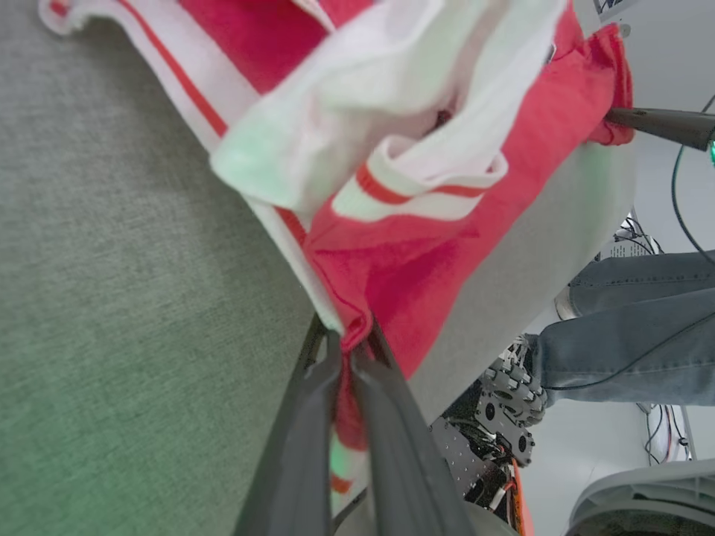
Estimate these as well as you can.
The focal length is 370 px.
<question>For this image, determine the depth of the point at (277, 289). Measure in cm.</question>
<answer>13.3 centimeters.</answer>
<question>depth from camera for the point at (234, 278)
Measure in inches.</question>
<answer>4.9 inches.</answer>
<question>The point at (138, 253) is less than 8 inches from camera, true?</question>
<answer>Yep.</answer>
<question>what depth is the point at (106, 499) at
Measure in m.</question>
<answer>0.104 meters.</answer>
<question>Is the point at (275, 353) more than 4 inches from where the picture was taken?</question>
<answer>Yep.</answer>
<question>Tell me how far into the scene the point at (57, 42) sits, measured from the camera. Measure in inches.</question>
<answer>3.9 inches.</answer>
